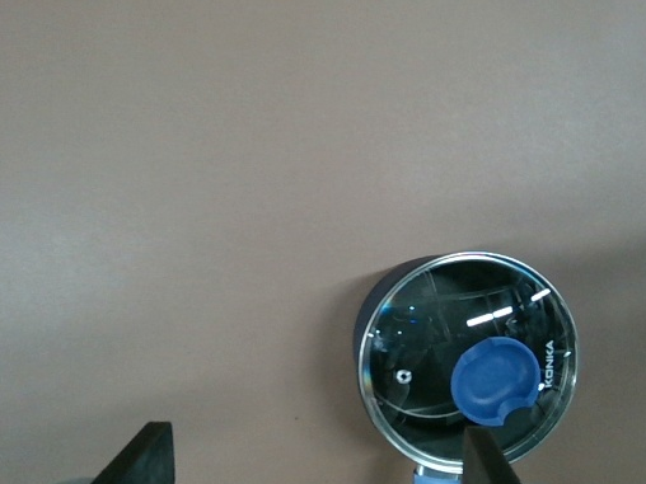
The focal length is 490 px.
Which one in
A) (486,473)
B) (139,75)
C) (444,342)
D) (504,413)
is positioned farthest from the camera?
(139,75)

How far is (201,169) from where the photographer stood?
44.2 centimetres

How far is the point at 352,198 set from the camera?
448 millimetres

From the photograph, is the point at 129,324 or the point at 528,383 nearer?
the point at 528,383

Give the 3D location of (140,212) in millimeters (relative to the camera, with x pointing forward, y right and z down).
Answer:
(440, -158, -25)

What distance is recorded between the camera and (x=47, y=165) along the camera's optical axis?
0.436 metres

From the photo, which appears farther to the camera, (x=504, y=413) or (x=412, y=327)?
(x=412, y=327)

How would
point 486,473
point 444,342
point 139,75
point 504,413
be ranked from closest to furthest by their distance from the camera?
point 486,473, point 504,413, point 444,342, point 139,75

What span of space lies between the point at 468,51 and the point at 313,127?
0.522 ft

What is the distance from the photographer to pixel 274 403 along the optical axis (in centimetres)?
44.7

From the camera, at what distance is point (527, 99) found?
1.491 ft

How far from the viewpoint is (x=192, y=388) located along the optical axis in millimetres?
443

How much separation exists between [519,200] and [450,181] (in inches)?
2.70

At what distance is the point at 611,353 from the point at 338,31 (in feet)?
1.312

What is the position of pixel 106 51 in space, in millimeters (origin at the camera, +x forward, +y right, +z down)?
(437, -184, -162)

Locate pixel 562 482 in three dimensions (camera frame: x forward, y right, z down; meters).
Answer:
(0.460, 0.237, 0.238)

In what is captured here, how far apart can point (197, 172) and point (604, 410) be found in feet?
1.475

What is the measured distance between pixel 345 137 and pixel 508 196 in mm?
161

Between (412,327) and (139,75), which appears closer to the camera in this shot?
(412,327)

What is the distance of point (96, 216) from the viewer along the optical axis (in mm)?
438

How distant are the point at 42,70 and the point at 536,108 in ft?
1.431

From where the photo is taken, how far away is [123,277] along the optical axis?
44.0 centimetres

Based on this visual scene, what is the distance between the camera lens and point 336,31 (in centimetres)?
44.6
